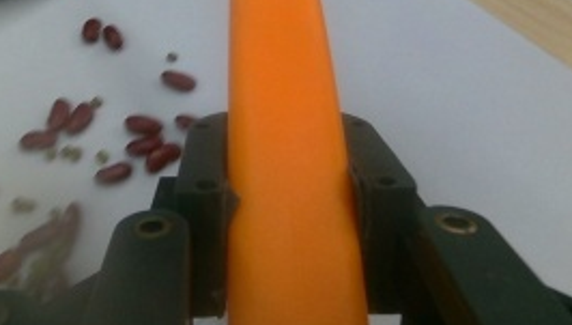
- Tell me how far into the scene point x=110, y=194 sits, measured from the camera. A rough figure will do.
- It's about 0.18 m away.
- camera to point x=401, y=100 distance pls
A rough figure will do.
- 0.23 m.
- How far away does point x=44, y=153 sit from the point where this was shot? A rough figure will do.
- It's 0.18 m away.
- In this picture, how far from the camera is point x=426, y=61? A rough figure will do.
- The camera is 0.25 m from point x=426, y=61.
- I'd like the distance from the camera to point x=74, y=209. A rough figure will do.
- Roughly 0.17 m.
